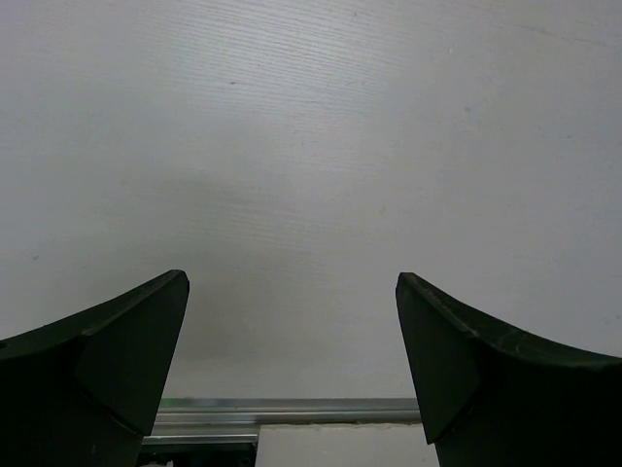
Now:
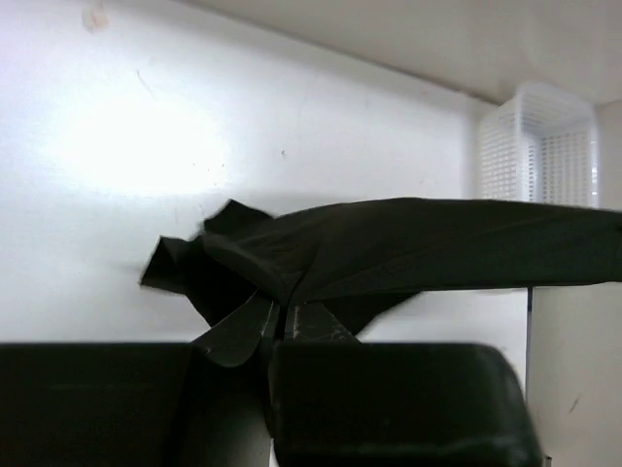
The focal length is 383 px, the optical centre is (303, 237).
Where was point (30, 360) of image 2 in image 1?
on the gripper
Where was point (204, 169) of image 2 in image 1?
out of view
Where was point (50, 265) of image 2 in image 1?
out of view
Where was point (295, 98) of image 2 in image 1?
out of view
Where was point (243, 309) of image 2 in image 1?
on the gripper
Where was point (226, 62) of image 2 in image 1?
out of view
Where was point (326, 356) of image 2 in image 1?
on the gripper
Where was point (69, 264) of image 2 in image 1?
out of view
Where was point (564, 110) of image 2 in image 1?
out of view
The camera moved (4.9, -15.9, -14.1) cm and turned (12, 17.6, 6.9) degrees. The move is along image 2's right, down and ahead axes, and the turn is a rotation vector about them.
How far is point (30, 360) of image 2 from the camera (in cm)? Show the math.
Same point in image 1: it moves with the camera, so can't triangulate
Depth by eye: about 3.4 cm
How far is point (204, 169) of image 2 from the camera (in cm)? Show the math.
Same point in image 1: out of view, so can't triangulate
Depth by eye: about 47.9 cm
